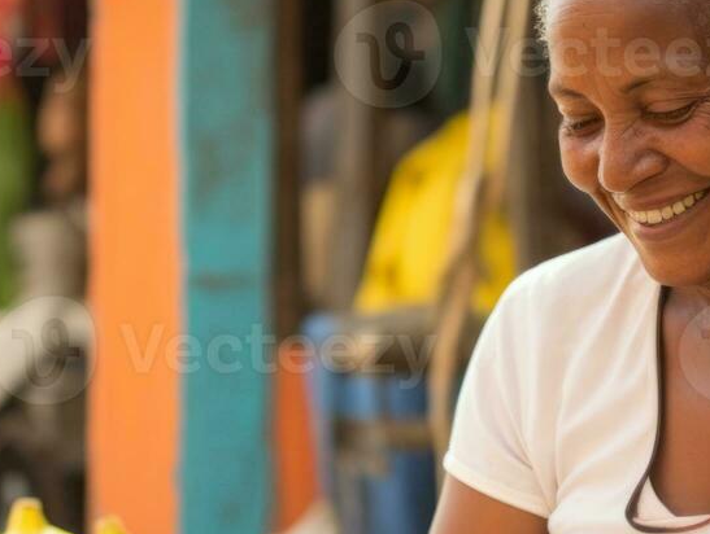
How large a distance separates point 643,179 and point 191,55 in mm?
3358

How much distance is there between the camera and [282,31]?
536 cm

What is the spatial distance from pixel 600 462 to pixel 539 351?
0.18 m

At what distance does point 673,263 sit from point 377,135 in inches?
140

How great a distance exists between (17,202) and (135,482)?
253 cm

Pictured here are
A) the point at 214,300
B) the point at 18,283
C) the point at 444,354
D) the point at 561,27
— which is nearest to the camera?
the point at 561,27

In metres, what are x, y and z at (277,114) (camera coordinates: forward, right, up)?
(5.37, -0.21, 0.42)

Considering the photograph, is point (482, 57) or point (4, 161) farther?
point (4, 161)

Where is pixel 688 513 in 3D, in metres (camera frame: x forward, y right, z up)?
(2.12, 0.37, -0.27)

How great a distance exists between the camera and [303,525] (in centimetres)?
528

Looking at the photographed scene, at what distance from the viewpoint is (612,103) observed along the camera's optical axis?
2.10m

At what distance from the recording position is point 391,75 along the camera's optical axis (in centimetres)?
595

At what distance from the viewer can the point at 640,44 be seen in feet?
6.79

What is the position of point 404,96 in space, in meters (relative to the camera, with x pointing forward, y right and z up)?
(6.13, 0.15, 0.53)

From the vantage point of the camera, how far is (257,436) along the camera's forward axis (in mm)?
5385

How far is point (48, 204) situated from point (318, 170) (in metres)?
1.82

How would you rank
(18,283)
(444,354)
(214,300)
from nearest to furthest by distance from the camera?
(444,354), (214,300), (18,283)

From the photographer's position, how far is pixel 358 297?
549 centimetres

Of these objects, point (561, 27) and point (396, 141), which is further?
point (396, 141)

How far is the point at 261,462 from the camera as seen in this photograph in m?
5.39

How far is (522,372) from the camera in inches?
92.5

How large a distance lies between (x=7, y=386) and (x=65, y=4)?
5.09 feet

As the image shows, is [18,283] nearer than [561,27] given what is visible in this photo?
No
